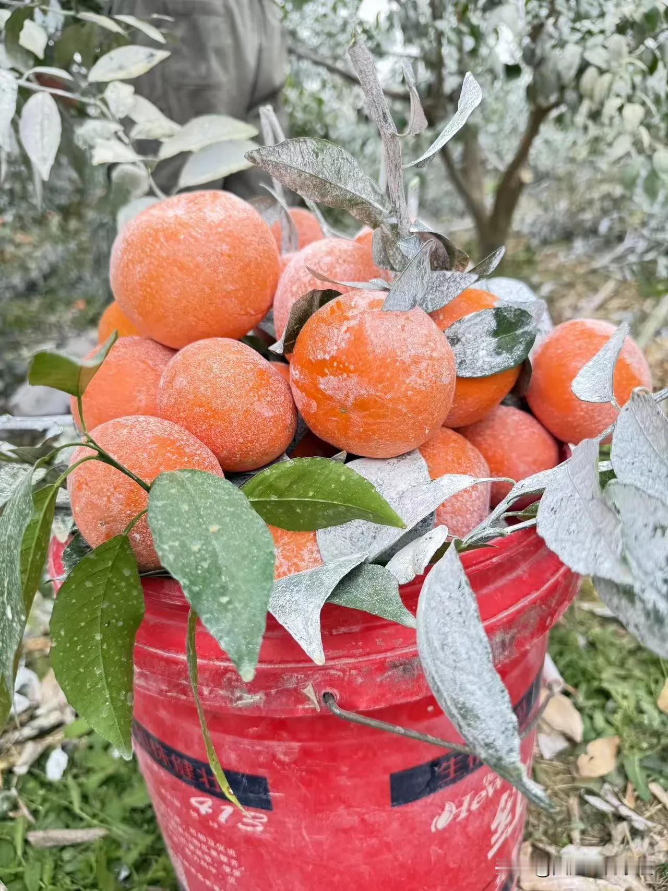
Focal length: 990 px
Give the depth of the citrus leaf at (468, 674) relative to the camera. Answer in inches.
Answer:
14.0
I need to know: is the surface at (388, 756) nearer the camera than the surface at (74, 662) is?
Answer:
no
distance from the citrus leaf at (468, 674) to the green leaf at (99, 639)? Answer in inches.
Answer:
6.6
Let me know the depth of the surface at (100, 596). Answer in inches.
Answer:
16.9
